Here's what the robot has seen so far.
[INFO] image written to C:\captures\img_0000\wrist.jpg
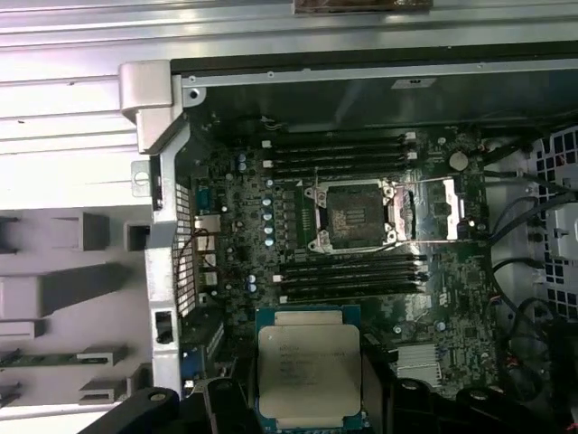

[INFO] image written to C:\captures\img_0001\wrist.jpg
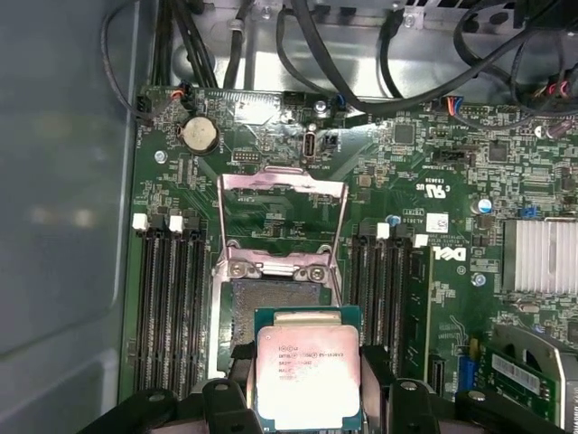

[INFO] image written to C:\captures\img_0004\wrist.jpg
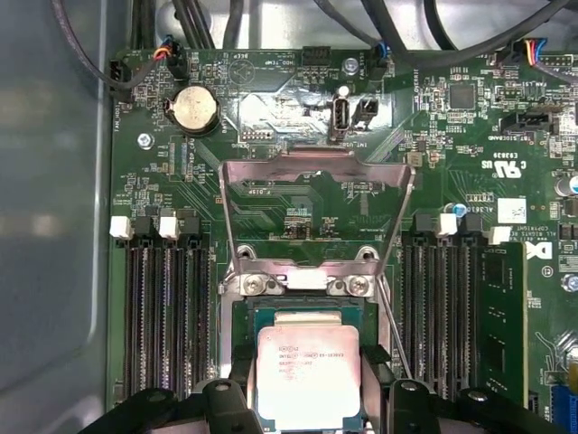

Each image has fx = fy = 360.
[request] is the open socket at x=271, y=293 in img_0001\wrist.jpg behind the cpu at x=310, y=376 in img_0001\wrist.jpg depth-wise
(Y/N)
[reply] Y.
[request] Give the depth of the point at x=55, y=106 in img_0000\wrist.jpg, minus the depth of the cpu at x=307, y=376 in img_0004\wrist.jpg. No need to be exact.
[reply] 25 cm.
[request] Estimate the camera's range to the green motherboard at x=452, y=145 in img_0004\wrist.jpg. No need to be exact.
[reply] 16 cm.
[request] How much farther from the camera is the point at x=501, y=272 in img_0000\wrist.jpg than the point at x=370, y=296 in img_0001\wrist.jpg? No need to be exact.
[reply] 18 cm.
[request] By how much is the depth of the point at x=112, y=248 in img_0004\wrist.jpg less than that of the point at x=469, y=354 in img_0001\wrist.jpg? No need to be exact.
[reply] 5 cm.
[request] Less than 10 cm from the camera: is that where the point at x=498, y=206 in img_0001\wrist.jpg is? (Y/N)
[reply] N.
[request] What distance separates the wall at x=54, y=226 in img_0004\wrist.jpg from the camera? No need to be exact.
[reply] 13 cm.
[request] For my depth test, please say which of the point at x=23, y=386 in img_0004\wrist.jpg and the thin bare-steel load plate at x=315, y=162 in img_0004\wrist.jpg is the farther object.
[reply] The thin bare-steel load plate at x=315, y=162 in img_0004\wrist.jpg.
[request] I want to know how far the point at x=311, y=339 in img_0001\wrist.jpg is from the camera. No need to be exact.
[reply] 14 cm.
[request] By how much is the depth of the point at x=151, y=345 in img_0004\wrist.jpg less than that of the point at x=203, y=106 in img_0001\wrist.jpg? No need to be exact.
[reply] 6 cm.
